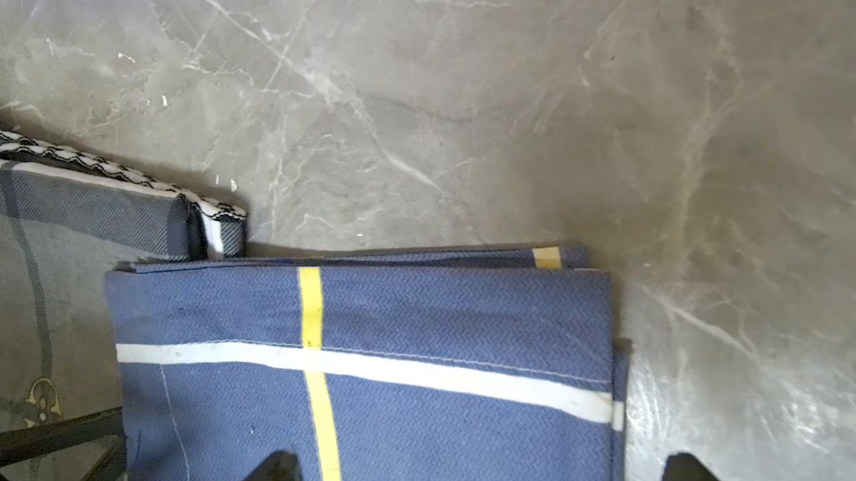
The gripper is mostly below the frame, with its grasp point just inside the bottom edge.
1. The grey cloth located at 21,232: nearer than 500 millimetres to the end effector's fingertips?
yes
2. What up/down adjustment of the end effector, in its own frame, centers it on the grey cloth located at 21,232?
21 millimetres down
